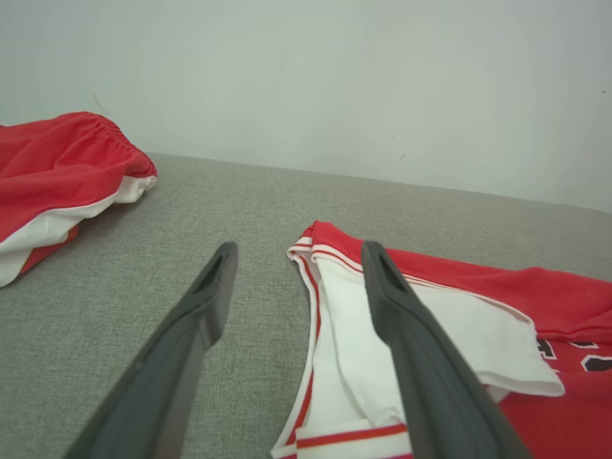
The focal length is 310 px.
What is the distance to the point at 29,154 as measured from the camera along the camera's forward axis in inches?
9.34

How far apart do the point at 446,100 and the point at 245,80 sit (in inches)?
14.54

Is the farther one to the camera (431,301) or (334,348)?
(431,301)

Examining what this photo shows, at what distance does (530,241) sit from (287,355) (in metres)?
0.320

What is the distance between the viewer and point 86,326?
0.571 ft

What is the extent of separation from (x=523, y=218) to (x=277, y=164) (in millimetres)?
403

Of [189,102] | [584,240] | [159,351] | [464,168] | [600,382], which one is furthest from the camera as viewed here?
[464,168]

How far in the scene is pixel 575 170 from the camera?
68.9 centimetres

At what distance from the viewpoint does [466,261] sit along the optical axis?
29.1 cm

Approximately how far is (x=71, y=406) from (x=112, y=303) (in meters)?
0.061

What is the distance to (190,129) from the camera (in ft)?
1.787

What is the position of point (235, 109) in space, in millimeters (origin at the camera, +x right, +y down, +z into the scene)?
(-125, -212, 538)

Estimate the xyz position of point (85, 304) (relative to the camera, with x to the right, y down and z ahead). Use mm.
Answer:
(-136, 46, 185)

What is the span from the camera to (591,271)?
0.322 metres

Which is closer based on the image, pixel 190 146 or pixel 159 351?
pixel 159 351

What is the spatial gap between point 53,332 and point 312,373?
0.483ft

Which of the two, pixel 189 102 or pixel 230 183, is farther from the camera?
pixel 189 102

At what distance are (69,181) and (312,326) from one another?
7.65 inches

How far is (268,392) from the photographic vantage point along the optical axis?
0.547 feet

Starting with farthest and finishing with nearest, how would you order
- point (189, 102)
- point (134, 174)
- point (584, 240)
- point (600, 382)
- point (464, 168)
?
point (464, 168) > point (189, 102) > point (584, 240) > point (134, 174) > point (600, 382)

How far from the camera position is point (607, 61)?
57.3cm

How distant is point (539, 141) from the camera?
25.36 inches

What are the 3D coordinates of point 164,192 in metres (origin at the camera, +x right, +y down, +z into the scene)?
(-0.143, -0.038, 0.306)
